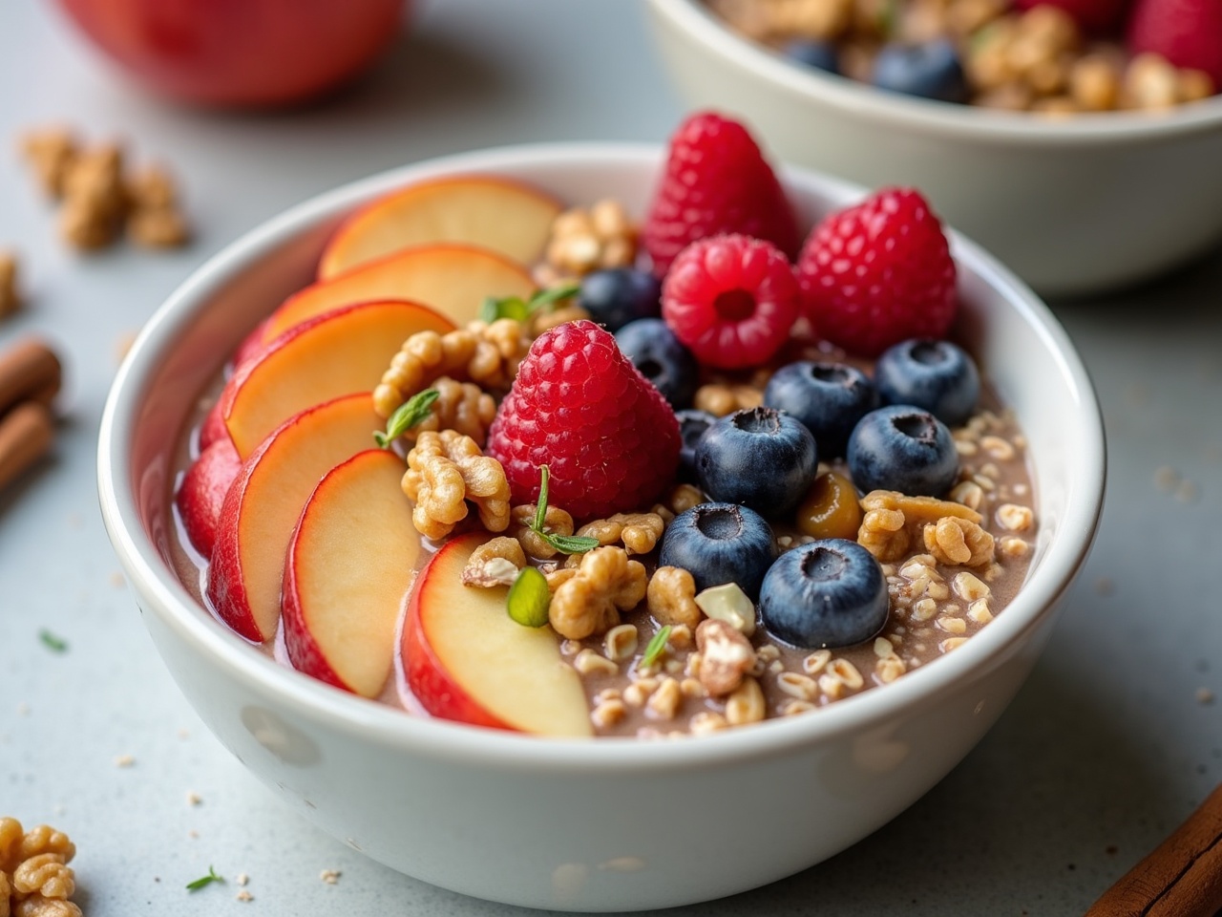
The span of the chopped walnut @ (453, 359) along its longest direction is 0.024 m.
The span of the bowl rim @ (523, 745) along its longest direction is 0.132 m.
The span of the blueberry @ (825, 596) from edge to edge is 0.017 m.
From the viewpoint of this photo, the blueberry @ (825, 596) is 0.287 m away.
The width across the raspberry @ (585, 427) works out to 0.024 m.
